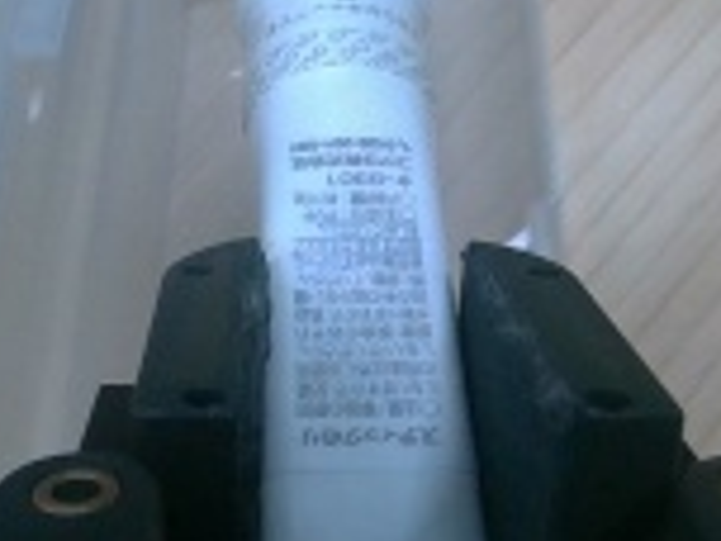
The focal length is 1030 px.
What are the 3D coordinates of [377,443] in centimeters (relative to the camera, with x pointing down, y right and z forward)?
(1.5, 0.1, 9.2)

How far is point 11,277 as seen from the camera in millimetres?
99

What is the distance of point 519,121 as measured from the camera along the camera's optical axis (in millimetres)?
179

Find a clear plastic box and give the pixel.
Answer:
(45, 158)

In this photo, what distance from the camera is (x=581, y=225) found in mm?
167

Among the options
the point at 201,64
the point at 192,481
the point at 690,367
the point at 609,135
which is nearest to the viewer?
the point at 192,481

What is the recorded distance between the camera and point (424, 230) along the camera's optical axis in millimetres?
106

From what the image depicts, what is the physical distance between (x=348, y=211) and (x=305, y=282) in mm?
10

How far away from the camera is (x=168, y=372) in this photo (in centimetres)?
8.1

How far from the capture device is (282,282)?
0.100 m

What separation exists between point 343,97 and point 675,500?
59mm

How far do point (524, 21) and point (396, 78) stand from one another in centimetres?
7.8

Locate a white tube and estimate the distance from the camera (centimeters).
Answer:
(353,277), 10.0 centimeters

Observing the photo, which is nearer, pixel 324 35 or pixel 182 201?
pixel 324 35

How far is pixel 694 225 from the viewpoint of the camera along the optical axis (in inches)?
6.42

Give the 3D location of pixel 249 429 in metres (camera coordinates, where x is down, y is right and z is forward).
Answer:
(0.013, -0.009, 0.082)

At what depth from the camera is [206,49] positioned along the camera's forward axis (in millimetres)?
204

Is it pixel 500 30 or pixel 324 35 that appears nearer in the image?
pixel 324 35

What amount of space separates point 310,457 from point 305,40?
5.3 cm
